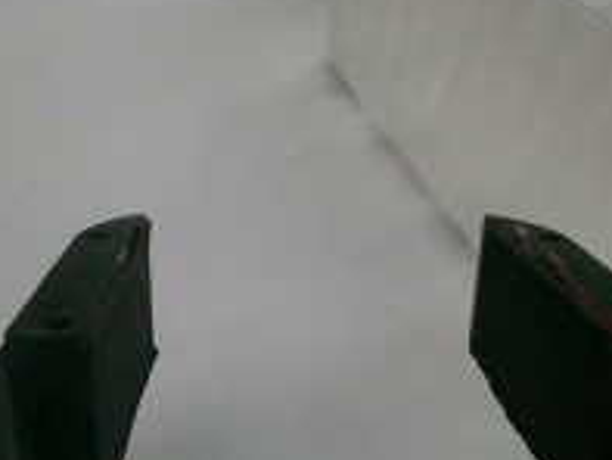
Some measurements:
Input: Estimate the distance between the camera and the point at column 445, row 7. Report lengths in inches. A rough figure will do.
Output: The camera is 8 inches from the point at column 445, row 7.
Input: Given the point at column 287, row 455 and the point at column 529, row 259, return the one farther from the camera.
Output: The point at column 287, row 455 is more distant.
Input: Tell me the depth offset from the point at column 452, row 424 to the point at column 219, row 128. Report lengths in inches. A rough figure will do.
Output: Roughly 2 inches farther from the camera.
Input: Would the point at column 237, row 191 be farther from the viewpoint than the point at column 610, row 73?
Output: yes
